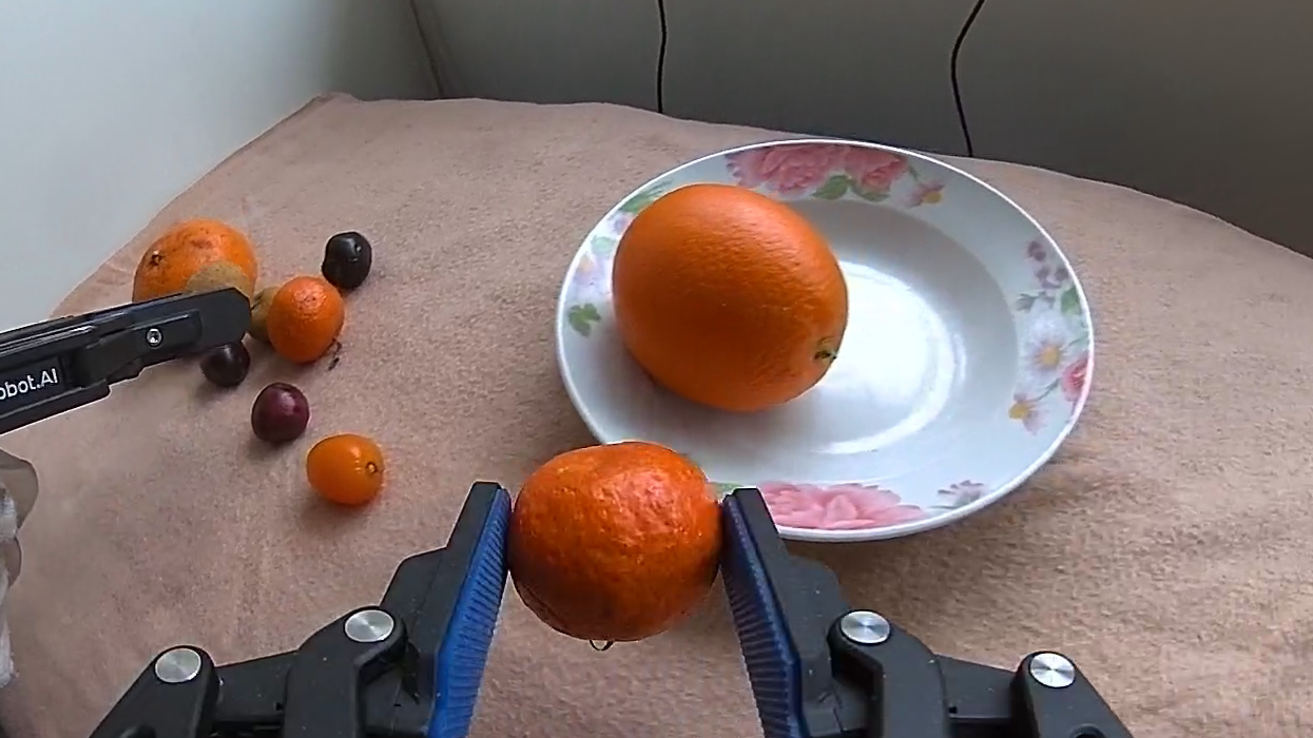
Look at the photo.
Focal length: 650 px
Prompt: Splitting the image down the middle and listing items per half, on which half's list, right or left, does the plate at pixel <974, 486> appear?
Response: right

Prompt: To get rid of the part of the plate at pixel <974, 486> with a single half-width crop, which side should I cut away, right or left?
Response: right

